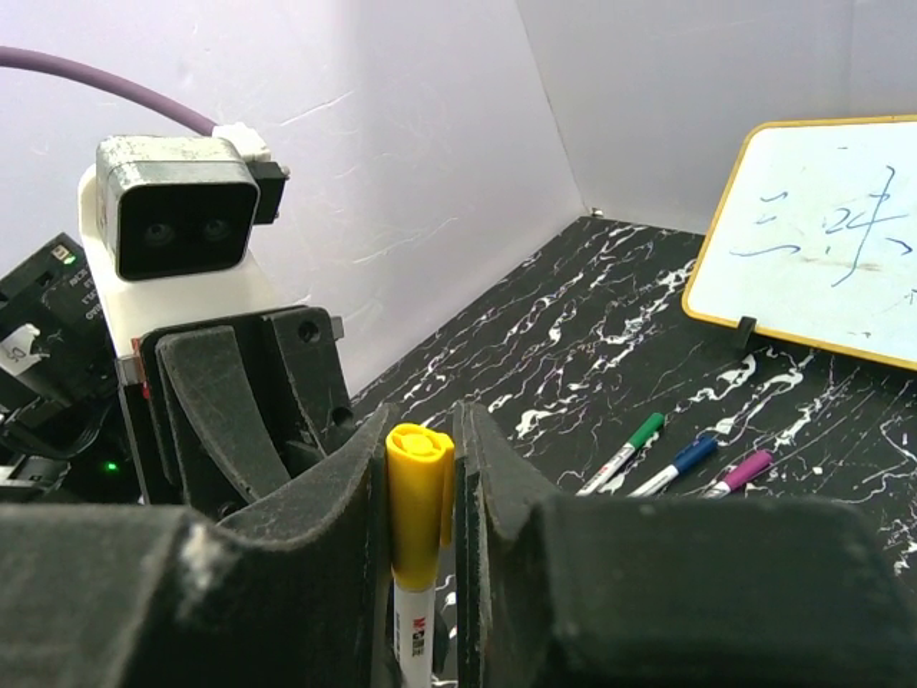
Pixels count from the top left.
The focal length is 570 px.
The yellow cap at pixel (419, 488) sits 41 millimeters from the gripper's fingertips.
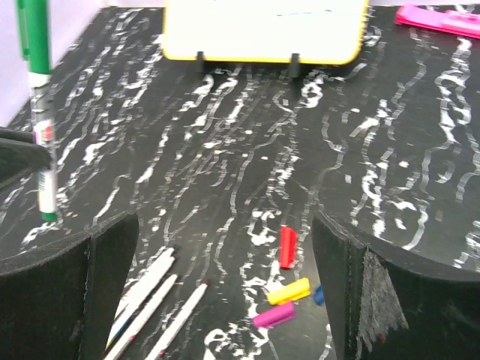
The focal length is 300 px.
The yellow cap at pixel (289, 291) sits 166 millimeters from the gripper's fingertips.
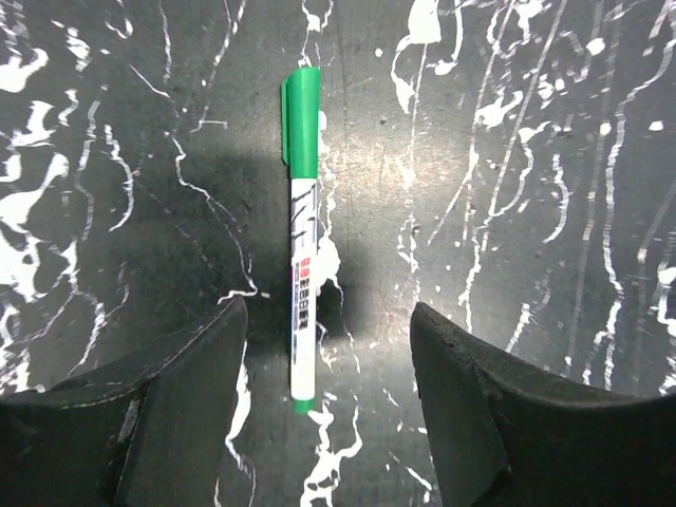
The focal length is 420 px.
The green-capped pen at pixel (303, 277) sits 23 millimeters from the gripper's fingertips.
